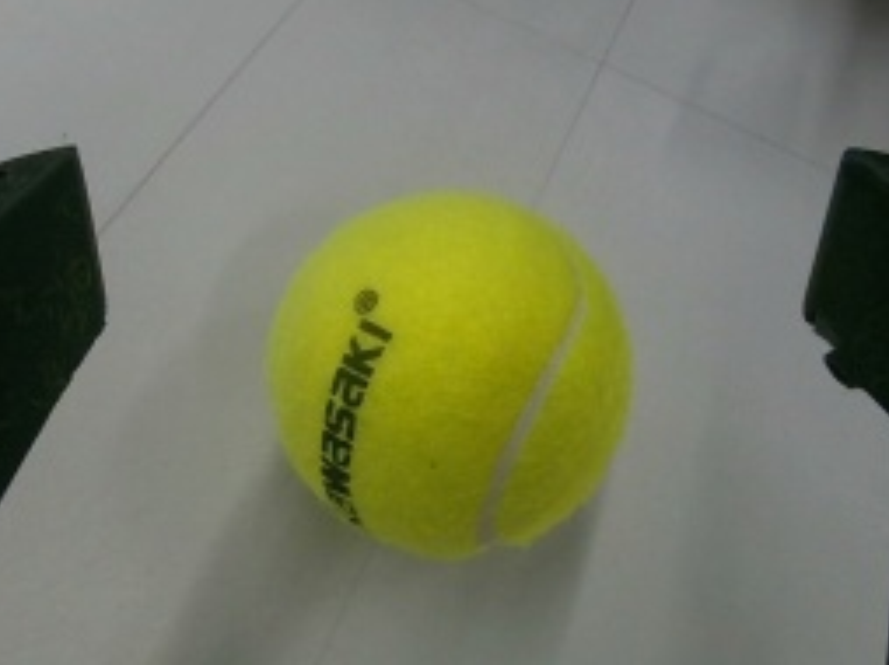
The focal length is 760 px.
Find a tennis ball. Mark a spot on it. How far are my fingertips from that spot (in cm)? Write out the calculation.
Where the fingertips would meet: at (438, 212), depth: about 10.8 cm
Tennis ball: at (449, 358), depth: about 11.5 cm
Forward = object depth - fingertip depth = 11.5 - 10.8 = 0.7 cm
Right of the fingertips: about 0.2 cm
Down from the fingertips: about 2.2 cm
Total distance = sqrt(forward^2 + right^2 + down^2) = sqrt(0.7^2 + 0.2^2 + 2.2^2) = 2.3 cm
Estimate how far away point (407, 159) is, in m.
0.211
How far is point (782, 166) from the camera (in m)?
0.231
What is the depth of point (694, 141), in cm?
23.1
